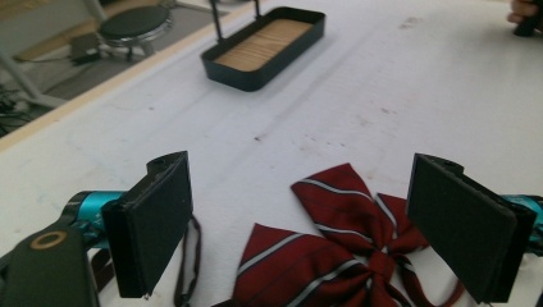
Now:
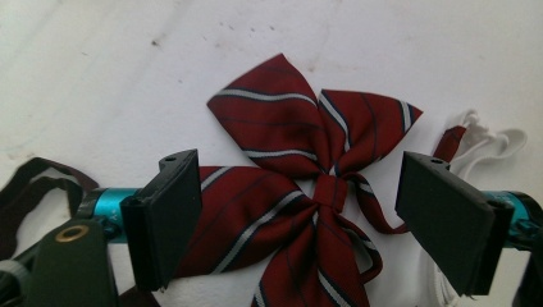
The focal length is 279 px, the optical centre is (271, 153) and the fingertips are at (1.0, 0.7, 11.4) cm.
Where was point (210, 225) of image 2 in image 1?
[284, 273]
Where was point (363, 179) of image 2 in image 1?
[407, 261]
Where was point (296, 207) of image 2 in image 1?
[353, 272]
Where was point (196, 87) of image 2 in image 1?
[283, 174]
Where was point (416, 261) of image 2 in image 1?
out of view
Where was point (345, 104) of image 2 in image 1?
[394, 205]
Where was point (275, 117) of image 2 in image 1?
[342, 205]
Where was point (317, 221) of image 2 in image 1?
[371, 285]
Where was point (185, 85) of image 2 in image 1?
[275, 170]
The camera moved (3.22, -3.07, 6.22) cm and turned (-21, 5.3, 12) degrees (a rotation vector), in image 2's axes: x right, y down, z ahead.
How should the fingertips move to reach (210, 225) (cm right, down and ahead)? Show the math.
Same point in image 1: (284, 273)
Lens distortion: small
Without the rotation = (284, 273) rotated by (21, -5.3, -12) degrees = (271, 162)
Shift in y = 162 - 225 = -63 px
Pixels from centre = 162 - 153 = 9 px
Depth = (focal length × move down - pixels from centre × move ahead) / shift = (279 × (-3.07) - 9 × 6.22) / (-63) = (-856.53 - 55.98) / (-63) = -912.51 / (-63) = 14.5 cm
Right of the camera = (x - centre x) × depth / focal length = (210 - 271) × 14.5 / 279 = -3.2 cm
Down from the camera = (y - centre y) × depth / focal length = (225 - 153) × 14.5 / 279 = 3.7 cm
Offset = (right, down, depth) - fingertips = (-3.2, 3.7, 14.5) - (1.0, 0.7, 11.4) = (-4.2, 3.0, 3.1) cm
Between the fingers? no
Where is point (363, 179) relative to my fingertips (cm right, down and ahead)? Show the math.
Same point in image 1: (407, 261)
Lens distortion: small
Without the rotation = (407, 261) rotated by (21, -5.3, -12) degrees = (378, 128)
Shift in y = 128 - 179 = -51 px
Pixels from centre = 128 - 153 = -25 px
Depth = (focal length × move down - pixels from centre × move ahead) / shift = (279 × (-3.07) - (-25) × 6.22) / (-51) = (-856.53 - (-155.5)) / (-51) = -701.03 / (-51) = 13.7 cm
Right of the camera = (x - centre x) × depth / focal length = (363 - 271) × 13.7 / 279 = 4.5 cm
Down from the camera = (y - centre y) × depth / focal length = (179 - 153) × 13.7 / 279 = 1.3 cm
Offset = (right, down, depth) - fingertips = (4.5, 1.3, 13.7) - (1.0, 0.7, 11.4) = (3.5, 0.6, 2.3) cm
Between the fingers? no
